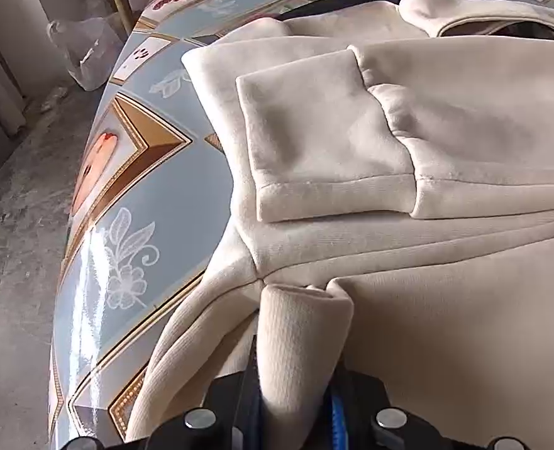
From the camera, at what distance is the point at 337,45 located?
23.4 centimetres

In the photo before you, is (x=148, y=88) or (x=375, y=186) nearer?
(x=375, y=186)

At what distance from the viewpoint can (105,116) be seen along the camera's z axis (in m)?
0.28

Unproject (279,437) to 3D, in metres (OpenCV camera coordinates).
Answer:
(0.000, 0.055, 0.089)

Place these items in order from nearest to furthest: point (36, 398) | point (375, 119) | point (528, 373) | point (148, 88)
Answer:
point (528, 373), point (375, 119), point (148, 88), point (36, 398)

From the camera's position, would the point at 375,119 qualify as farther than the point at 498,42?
No

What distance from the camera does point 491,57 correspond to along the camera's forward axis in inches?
8.26

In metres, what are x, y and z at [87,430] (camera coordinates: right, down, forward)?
(-0.080, 0.083, 0.129)

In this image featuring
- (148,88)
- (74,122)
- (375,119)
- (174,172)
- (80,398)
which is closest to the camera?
(80,398)

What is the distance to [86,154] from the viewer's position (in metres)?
0.27

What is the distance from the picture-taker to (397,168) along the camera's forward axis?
0.15 m

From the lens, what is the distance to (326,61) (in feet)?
0.67

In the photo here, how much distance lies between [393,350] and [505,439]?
2.18 inches

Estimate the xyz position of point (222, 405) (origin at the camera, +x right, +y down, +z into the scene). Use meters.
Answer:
(-0.013, 0.043, 0.085)

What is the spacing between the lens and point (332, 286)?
0.13 metres

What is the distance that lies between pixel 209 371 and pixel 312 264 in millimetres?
52

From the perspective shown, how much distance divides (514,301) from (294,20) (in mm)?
254

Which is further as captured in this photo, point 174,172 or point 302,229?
point 174,172

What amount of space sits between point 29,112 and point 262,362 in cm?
161.9

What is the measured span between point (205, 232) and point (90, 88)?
136.4 cm

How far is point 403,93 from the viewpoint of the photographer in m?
0.18

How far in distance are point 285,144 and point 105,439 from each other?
148 mm

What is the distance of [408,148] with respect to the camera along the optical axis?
0.16 m
